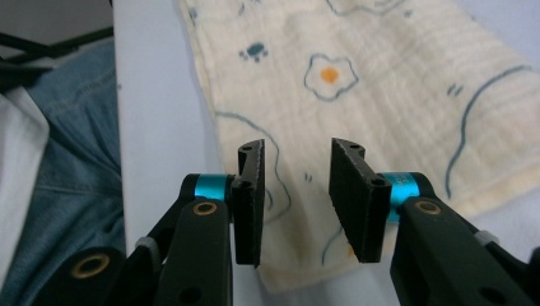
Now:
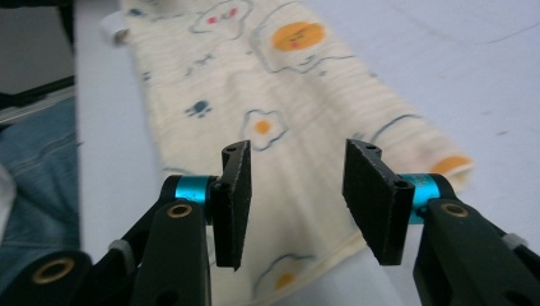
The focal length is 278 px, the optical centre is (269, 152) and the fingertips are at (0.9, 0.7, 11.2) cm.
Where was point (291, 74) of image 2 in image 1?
[364, 15]
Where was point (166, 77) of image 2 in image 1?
[215, 15]
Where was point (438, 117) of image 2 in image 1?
out of view
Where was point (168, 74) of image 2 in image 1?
[218, 12]
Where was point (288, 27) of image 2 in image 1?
out of view
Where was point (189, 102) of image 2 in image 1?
[242, 44]
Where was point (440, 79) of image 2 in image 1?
out of view
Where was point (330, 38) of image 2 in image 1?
out of view
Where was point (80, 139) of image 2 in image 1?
[119, 82]
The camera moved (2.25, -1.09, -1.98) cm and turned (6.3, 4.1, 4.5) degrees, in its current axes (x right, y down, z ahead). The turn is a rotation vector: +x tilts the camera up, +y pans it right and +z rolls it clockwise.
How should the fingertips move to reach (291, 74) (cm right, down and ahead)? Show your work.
Match in image 1: (364, 15)
Lens distortion: small
Corrected for the turn = (364, 15) rotated by (-6.3, -4.1, -4.5) degrees = (329, 48)
Shift in x = 329 − 291 = 38 px
Pixels from centre = 329 − 269 = 60 px
Depth = (focal length × move right − pixels from centre × move ahead) / shift = (278 × 2.25 − 60 × (-1.98)) / 38 = (625.5 − (-118.8)) / 38 = 744.3 / 38 = 19.6 cm
Right of the camera = (x − centre x) × depth / focal length = (291 − 269) × 19.6 / 278 = 1.6 cm
Down from the camera = (y − centre y) × depth / focal length = (74 − 152) × 19.6 / 278 = -5.5 cm
Offset = (right, down, depth) − fingertips = (1.6, -5.5, 19.6) − (0.9, 0.7, 11.2) = (0.7, -6.2, 8.4) cm
If I closed now, would that point be between the fingertips? no
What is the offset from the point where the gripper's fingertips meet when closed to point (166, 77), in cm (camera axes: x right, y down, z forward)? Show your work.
Match in image 1: (215, 15)
Lens distortion: small
Corrected for the turn = (215, 15) rotated by (-6.3, -4.1, -4.5) degrees = (188, 54)
Shift in y = 54 − 77 = -23 px
Pixels from centre = 54 − 152 = -98 px
Depth = (focal length × move down − pixels from centre × move ahead) / shift = (278 × (-1.09) − (-98) × (-1.98)) / (-23) = (-303.02 − 194.04) / (-23) = -497.06 / (-23) = 21.6 cm
Right of the camera = (x − centre x) × depth / focal length = (166 − 269) × 21.6 / 278 = -8.0 cm
Down from the camera = (y − centre y) × depth / focal length = (77 − 152) × 21.6 / 278 = -5.8 cm
Offset = (right, down, depth) − fingertips = (-8.0, -5.8, 21.6) − (0.9, 0.7, 11.2) = (-8.9, -6.5, 10.4) cm
If I closed now, would that point be between the fingertips? no
